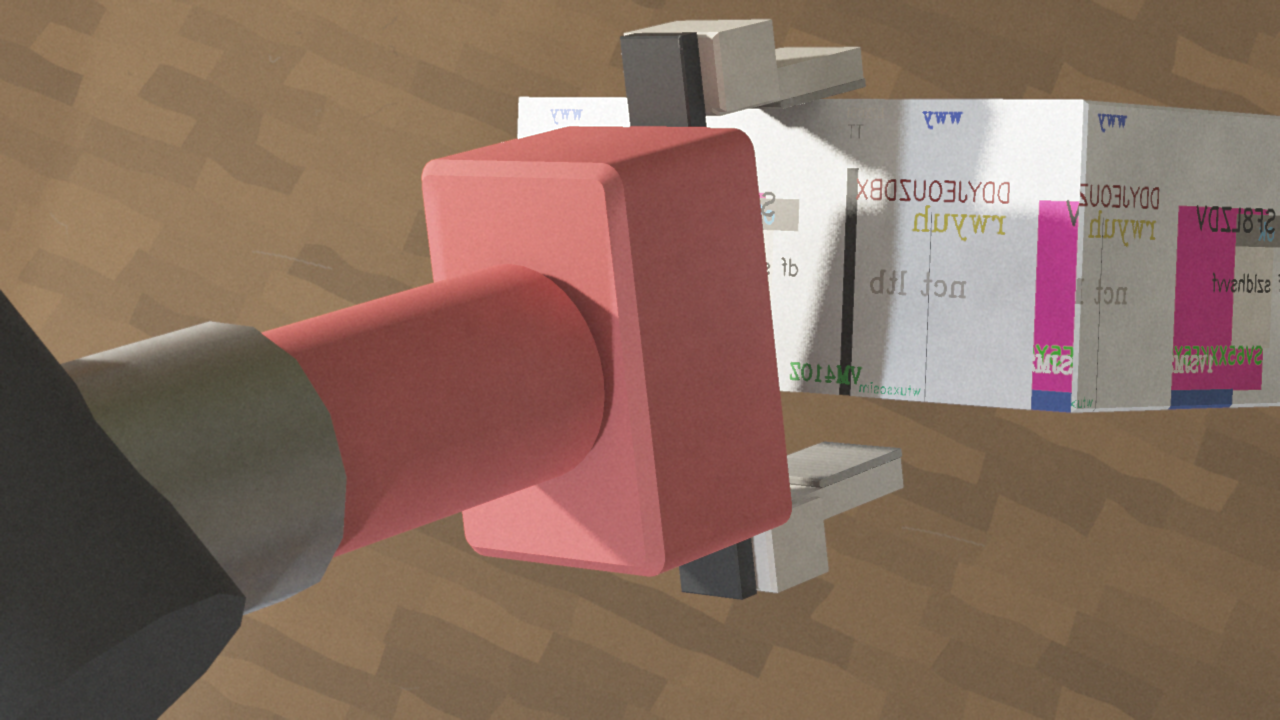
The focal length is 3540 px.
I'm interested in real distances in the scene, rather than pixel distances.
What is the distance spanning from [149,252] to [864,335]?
1048 mm

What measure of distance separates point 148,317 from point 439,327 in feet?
3.593

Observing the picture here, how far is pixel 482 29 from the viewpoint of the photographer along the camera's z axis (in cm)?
180.4

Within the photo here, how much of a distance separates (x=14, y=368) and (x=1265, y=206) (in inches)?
11.92

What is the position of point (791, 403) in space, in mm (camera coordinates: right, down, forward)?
(75, 22, 1752)

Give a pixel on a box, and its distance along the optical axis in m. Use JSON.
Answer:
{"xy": [1012, 249], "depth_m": 0.743}

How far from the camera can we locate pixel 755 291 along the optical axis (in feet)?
2.418

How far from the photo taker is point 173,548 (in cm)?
60.5

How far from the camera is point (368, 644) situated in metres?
1.722

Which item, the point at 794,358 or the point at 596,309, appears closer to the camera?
the point at 596,309

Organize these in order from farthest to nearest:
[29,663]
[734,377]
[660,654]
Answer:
[660,654]
[734,377]
[29,663]

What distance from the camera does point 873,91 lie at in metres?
1.794

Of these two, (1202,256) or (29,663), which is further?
(1202,256)

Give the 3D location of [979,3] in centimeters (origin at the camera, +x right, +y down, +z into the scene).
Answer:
(17.3, -18.2, 180.6)

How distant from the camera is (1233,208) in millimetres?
773

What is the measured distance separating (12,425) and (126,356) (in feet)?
0.163

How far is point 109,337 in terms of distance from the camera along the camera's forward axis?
69.39 inches

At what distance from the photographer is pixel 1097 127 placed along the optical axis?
734mm
